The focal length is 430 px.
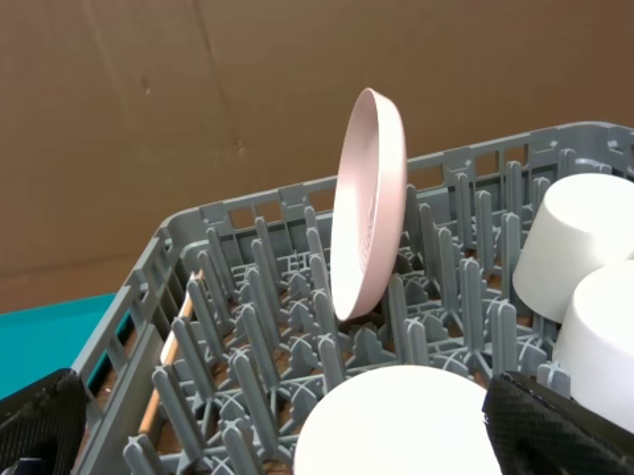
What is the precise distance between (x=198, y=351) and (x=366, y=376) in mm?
156

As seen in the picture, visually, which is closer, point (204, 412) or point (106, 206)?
point (204, 412)

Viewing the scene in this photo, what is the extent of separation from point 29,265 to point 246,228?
1.501 feet

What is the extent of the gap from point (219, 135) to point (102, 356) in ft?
1.17

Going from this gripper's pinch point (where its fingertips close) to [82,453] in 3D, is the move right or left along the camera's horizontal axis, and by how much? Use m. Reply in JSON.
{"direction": "left", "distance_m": 0.135}

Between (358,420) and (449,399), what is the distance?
0.04 m

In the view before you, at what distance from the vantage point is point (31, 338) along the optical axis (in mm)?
497

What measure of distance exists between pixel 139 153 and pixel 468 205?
1.455 feet

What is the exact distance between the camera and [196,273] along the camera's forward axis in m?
0.48

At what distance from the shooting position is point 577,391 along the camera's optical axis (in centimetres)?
23.5

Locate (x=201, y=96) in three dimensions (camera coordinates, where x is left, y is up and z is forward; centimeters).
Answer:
(15.5, 18.7, 55.9)

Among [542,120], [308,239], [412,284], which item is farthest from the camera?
[542,120]

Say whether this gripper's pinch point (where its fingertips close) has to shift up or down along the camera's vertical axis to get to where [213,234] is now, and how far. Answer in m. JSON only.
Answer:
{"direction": "up", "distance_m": 0.038}

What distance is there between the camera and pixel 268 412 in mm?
277

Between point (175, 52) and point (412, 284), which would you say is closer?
point (412, 284)

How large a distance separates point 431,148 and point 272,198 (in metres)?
0.23

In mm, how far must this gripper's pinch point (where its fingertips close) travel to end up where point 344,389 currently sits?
128

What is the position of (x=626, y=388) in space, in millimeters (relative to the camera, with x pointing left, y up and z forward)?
(-145, -71, 212)

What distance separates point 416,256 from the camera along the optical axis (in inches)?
18.06

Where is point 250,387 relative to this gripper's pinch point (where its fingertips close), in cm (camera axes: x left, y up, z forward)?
(3.4, -5.8, 16.8)

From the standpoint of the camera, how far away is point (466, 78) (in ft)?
1.78

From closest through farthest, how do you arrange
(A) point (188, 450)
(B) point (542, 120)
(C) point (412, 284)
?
(A) point (188, 450)
(C) point (412, 284)
(B) point (542, 120)

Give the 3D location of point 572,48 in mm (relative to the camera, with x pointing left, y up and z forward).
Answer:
(-302, 225, 526)

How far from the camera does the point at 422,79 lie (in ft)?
1.78

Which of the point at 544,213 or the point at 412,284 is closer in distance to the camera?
the point at 544,213

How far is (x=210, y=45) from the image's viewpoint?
0.53 meters

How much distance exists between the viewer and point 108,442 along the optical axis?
263mm
